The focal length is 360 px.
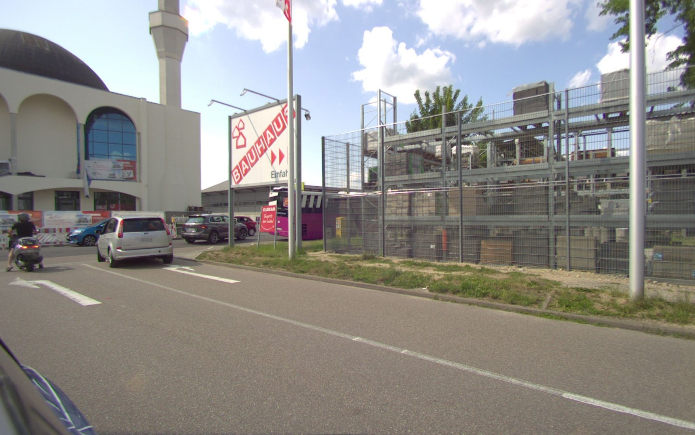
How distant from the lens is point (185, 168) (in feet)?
118

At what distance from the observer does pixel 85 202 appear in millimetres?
30361

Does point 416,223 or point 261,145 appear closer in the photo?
point 416,223

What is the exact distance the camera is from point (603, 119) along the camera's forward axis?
29.8ft

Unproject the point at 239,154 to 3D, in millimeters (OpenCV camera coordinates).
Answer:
(-4176, -2421, 14692)

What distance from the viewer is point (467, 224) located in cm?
1006

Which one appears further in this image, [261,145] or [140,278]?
[261,145]

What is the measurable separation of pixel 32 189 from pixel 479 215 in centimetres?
3131

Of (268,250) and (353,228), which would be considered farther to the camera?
(268,250)

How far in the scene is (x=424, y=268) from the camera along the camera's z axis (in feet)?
30.4

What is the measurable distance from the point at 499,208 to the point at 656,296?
463 centimetres

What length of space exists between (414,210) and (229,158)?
8.25 meters

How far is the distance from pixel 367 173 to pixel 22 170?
28.7 metres

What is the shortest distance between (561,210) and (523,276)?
3.05 meters

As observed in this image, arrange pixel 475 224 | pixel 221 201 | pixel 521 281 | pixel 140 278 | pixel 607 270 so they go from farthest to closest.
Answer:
pixel 221 201
pixel 475 224
pixel 140 278
pixel 607 270
pixel 521 281

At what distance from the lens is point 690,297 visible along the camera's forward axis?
5.29 metres

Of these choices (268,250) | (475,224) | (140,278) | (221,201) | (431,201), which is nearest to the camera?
(140,278)

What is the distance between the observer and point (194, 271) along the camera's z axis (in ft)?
34.7

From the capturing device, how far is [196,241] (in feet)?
64.6

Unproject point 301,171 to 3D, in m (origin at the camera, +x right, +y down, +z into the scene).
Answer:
(-1.43, -1.53, 12.62)

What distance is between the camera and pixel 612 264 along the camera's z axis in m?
7.87

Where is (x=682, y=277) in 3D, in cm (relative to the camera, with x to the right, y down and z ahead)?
(691, 121, 732)

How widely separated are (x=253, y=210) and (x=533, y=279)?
137 feet
